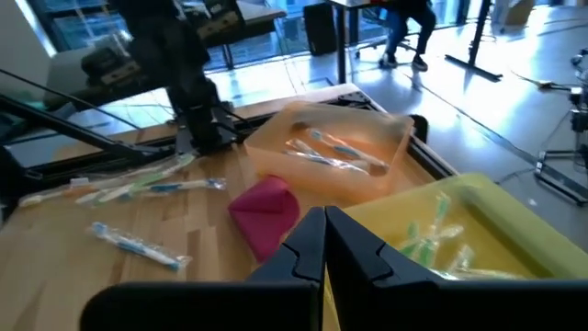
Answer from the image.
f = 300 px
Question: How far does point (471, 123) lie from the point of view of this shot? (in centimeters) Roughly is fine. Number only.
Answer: 221

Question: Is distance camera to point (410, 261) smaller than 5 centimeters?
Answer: No

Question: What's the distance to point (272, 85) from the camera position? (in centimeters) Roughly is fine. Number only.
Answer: 310

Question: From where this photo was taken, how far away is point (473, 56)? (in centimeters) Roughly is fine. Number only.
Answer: 299

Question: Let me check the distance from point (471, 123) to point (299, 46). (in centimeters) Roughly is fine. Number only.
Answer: 232

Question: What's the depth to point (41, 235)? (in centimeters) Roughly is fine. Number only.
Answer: 47

